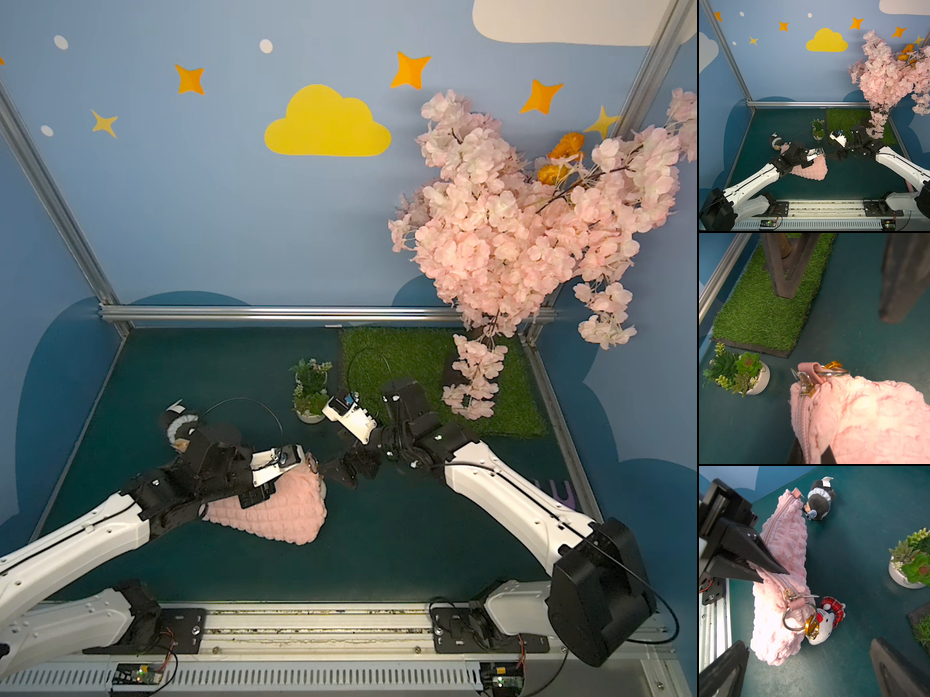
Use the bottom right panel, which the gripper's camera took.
**Question:** hand lined up w/ the pink quilted bag seen at (x=785, y=549) to within 20 millimetres? Answer in JSON.
**Answer:** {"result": false}

**Question:** Quick one: fingertip distance to the white frill seen at (x=819, y=492), in millimetres? Answer in JSON.
**Answer:** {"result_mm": 402}

**Question:** How far does the hand need to go straight ahead to be even with the pink quilted bag seen at (x=785, y=549), in millimetres? Answer in JSON.
**Answer:** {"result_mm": 144}

